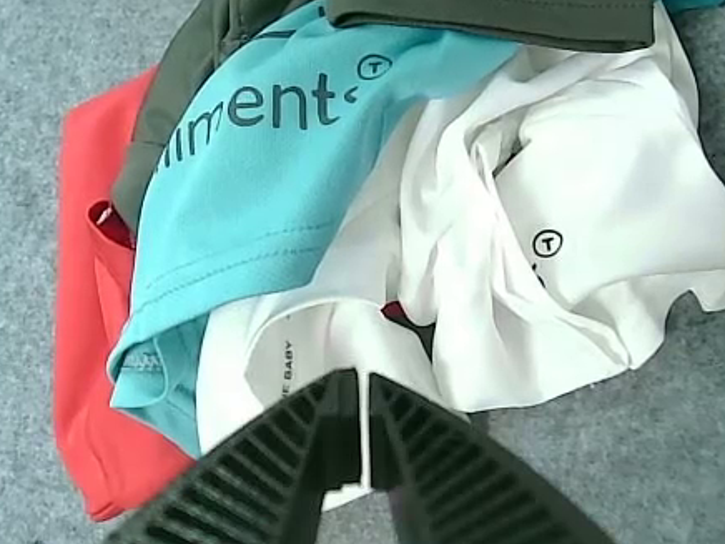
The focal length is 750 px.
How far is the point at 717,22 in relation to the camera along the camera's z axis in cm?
28.8

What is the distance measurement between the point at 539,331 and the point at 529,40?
102 mm

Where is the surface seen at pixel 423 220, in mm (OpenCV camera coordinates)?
(21, -17, 252)

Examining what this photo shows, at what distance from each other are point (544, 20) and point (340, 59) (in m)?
0.066

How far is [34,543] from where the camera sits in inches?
13.89

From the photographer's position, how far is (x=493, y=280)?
258 millimetres

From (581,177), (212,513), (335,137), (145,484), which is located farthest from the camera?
(145,484)

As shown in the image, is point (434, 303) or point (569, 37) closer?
point (569, 37)

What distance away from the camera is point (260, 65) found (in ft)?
0.772

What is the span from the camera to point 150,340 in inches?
9.58

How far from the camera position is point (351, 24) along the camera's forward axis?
23.8cm

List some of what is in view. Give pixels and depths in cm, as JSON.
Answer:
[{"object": "red shirt", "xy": [93, 278], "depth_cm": 31.6}]

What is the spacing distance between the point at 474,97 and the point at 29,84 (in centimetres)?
25.6

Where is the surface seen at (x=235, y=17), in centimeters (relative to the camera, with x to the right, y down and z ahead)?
(-4.4, -8.8, 26.2)

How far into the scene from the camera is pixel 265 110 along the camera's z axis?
0.750 ft

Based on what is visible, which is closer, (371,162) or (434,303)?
(371,162)

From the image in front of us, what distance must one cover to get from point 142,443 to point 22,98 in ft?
0.675

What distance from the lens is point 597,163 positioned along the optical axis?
0.816ft
